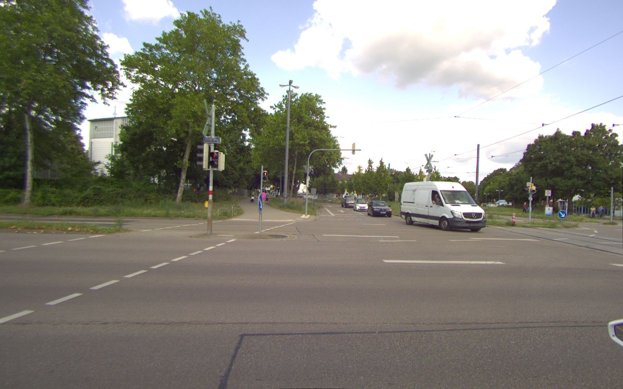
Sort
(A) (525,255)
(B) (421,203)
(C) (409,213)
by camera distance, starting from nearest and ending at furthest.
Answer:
(A) (525,255) < (B) (421,203) < (C) (409,213)

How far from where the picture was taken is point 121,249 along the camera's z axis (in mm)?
7638

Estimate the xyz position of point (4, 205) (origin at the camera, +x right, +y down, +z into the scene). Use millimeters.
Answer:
(-18974, 481, 19564)

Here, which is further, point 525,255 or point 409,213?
point 409,213

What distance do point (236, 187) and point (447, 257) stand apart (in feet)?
141

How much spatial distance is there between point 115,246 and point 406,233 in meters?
9.91

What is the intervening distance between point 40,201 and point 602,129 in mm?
65025

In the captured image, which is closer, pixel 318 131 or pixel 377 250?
pixel 377 250

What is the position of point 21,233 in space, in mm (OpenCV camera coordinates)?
(-8434, 1026, 9230)

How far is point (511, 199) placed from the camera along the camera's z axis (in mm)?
75390

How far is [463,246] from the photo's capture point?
9.71m

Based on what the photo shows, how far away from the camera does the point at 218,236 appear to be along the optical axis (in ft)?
33.3

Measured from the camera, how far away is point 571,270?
22.5 feet

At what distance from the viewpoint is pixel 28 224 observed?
10149 mm

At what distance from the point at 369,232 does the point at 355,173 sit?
45982 mm

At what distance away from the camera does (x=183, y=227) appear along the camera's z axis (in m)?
12.5

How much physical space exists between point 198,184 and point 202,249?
109 ft

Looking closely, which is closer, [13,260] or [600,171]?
[13,260]

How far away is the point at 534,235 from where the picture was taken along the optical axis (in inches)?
555

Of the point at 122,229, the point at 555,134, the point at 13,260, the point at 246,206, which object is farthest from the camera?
the point at 555,134

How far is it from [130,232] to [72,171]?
23.2m

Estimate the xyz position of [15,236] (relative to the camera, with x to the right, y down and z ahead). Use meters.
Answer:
(-8.15, 1.04, 8.73)

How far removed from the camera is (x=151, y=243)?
8.41m
